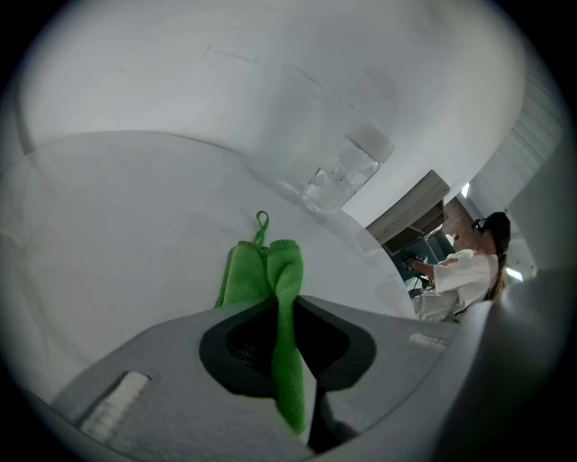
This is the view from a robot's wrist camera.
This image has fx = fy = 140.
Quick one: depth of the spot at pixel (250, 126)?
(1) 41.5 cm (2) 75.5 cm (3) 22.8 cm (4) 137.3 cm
3
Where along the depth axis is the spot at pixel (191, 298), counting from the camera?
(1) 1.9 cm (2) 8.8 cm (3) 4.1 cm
2
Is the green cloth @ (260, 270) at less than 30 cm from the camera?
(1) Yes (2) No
1
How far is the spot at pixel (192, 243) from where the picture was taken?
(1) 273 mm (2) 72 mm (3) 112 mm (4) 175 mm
3
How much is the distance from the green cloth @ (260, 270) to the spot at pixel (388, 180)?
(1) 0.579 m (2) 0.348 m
1
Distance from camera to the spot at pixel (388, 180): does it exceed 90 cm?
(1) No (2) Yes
1
